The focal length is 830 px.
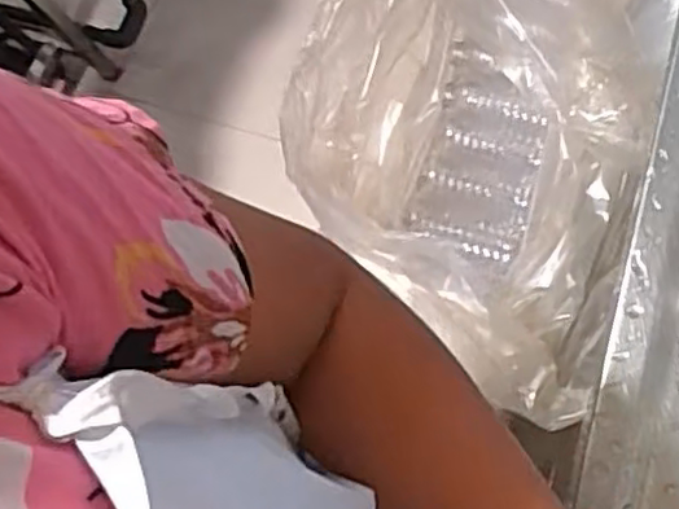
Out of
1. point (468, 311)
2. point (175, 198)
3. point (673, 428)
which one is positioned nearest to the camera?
point (175, 198)

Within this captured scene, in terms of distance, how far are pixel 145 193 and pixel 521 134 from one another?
2.629 feet

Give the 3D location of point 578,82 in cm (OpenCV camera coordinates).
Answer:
(25.3, -18.2, 83.5)

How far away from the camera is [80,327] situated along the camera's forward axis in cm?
25.1

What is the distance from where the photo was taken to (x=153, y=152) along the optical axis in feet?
0.99

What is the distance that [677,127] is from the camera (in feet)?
1.69

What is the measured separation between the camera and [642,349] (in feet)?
1.57

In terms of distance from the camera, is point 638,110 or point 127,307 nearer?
point 127,307

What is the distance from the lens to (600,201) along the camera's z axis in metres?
0.80

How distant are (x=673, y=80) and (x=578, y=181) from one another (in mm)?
307

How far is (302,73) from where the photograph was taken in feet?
3.21

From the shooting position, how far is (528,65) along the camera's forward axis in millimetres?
869

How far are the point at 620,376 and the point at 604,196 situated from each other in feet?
1.21

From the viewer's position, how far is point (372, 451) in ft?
1.18

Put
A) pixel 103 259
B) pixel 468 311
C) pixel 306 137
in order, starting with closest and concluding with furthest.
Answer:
pixel 103 259 → pixel 468 311 → pixel 306 137

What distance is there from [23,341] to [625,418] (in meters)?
0.35

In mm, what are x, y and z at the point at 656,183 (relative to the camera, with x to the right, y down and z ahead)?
(206, -46, 507)

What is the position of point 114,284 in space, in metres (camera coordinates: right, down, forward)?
(-0.063, 0.008, 0.262)

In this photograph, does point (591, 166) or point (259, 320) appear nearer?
point (259, 320)

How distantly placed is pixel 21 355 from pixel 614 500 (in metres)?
0.35

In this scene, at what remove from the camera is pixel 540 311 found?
31.60 inches

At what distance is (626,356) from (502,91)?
0.62 metres

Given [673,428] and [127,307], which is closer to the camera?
[127,307]
